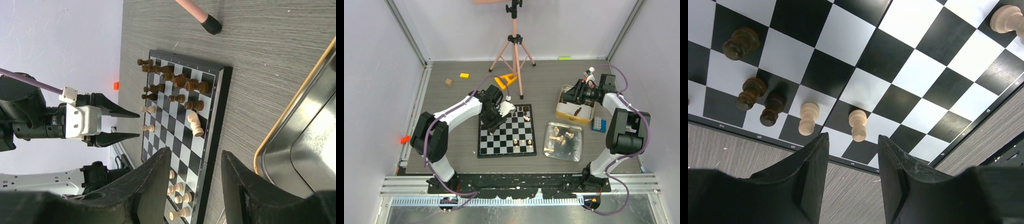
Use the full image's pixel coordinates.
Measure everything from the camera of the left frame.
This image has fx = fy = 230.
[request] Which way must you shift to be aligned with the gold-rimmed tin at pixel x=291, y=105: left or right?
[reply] right
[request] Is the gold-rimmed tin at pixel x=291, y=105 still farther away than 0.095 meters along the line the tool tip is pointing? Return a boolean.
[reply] false
